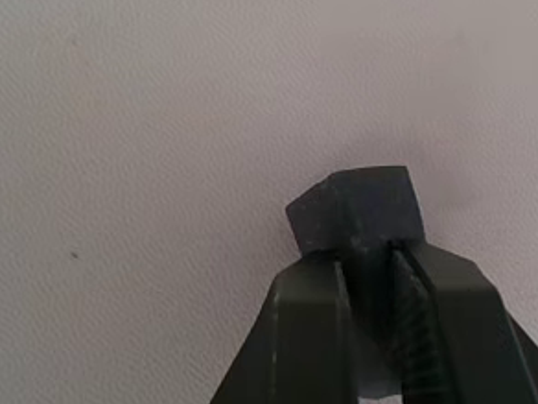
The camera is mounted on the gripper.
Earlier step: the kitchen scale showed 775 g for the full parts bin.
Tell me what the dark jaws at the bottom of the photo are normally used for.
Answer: They are normally used for grasping and holding objects.
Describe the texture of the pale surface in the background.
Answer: Fine, pebbled, leather-like grain
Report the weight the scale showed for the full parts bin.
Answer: The scale showed 775 g for the full parts bin.
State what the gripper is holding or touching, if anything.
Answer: The gripper is holding a small, dark, blocky object between its fingers.
In three-dimensional space, how far apart are the small black stub at (x=354, y=211) and the thing at (x=8, y=37) in metres?
Answer: I'd say 0.059 meters.
